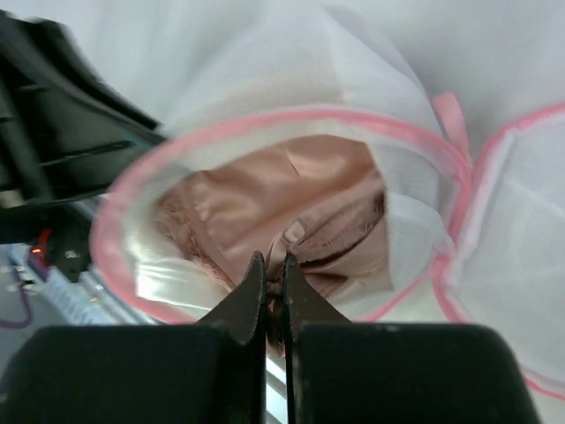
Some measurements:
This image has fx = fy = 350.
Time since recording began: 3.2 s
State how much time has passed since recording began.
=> 3.2 s
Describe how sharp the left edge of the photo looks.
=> Blurry and out of focus
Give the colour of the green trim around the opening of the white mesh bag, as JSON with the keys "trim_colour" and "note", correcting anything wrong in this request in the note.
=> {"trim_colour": "pink", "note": "The trim around the bag's opening is pink, not green."}
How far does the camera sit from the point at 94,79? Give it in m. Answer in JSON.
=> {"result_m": 0.204}
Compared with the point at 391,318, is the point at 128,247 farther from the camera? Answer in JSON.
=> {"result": false}
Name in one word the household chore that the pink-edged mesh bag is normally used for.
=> Laundry
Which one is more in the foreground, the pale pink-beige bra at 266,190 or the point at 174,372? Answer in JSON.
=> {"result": "point at 174,372"}
